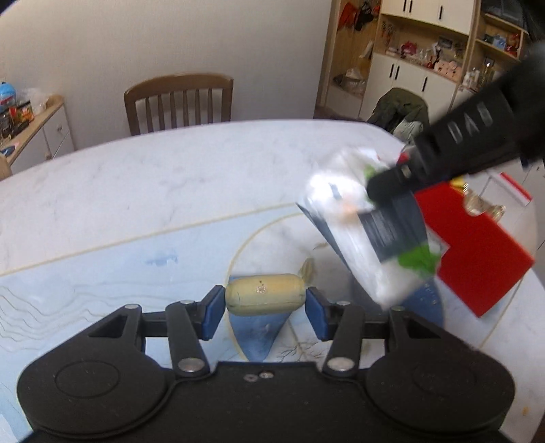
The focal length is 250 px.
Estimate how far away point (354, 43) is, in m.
2.250
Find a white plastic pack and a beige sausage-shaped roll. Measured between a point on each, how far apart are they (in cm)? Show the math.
White plastic pack: pixel (385, 246), depth ≈ 15.2 cm
Beige sausage-shaped roll: pixel (260, 294), depth ≈ 14.7 cm
Difference across the image ≈ 8.5 cm
Depth difference = 15.2 − 14.7 = 0.5 cm
Distance = √(difference across the image² + depth difference²) = √(8.5² + 0.5²) = 8.5 cm
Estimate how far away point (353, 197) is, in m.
0.158
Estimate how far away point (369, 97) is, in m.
2.228
